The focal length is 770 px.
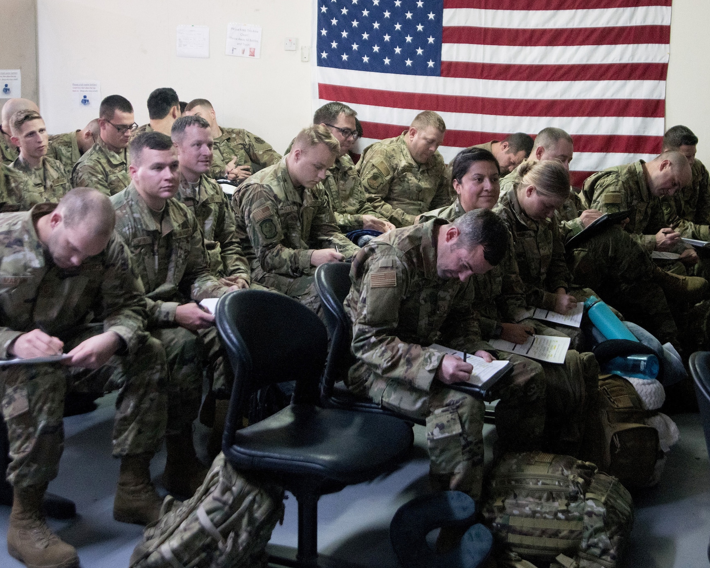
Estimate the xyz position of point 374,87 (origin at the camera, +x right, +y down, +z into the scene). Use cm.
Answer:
(16, -160, 624)

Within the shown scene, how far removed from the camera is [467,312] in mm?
2979

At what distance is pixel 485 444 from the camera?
342 centimetres

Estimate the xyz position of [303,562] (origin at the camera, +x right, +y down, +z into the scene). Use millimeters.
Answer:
(-153, 828, 2270)

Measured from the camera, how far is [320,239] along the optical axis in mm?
4021

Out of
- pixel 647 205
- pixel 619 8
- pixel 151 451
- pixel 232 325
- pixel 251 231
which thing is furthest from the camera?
pixel 619 8

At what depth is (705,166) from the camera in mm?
5673

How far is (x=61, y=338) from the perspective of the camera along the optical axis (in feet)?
8.53

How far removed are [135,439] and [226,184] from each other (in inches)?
97.3

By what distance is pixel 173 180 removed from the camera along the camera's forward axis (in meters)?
2.99

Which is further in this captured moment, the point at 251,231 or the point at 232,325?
the point at 251,231

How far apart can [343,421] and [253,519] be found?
16.2 inches

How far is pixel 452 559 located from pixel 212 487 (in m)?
0.75

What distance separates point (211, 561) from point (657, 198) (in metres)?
3.76

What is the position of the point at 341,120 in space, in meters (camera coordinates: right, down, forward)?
(-0.09, -1.08, 5.05)

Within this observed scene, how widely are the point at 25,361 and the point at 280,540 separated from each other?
990 mm

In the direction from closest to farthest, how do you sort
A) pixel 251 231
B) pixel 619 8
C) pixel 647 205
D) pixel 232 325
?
pixel 232 325
pixel 251 231
pixel 647 205
pixel 619 8

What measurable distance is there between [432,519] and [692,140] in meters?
4.01

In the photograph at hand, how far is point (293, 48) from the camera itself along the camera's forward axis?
6.36 meters

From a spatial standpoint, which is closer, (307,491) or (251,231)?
(307,491)

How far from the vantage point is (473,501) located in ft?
7.64

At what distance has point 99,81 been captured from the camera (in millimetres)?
6763

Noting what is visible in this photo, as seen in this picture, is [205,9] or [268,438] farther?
[205,9]
